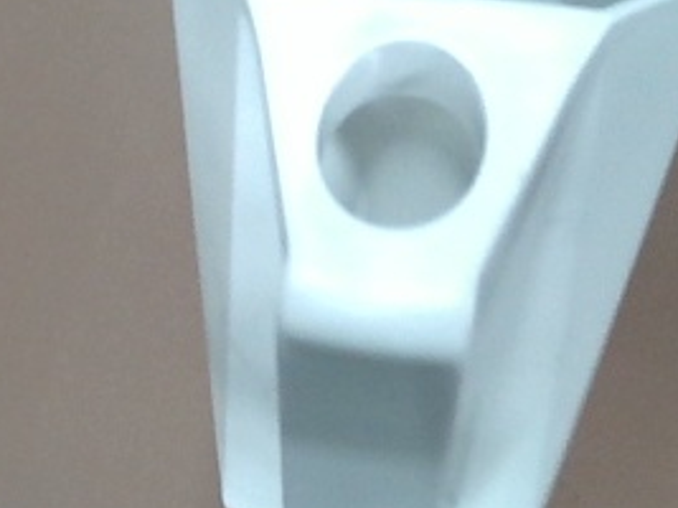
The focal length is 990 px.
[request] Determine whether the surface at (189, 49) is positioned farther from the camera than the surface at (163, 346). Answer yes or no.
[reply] no
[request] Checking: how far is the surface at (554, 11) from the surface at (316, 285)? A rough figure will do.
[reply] 7 cm
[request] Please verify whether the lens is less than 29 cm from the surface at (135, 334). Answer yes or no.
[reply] no
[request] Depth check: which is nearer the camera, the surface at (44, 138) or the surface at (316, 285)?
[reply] the surface at (316, 285)
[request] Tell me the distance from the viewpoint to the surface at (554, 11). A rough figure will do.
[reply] 18 cm
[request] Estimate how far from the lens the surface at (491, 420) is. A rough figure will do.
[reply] 19 cm
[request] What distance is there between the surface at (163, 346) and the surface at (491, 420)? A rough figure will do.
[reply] 42 cm
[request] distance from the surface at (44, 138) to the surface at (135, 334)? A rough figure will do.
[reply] 13 cm
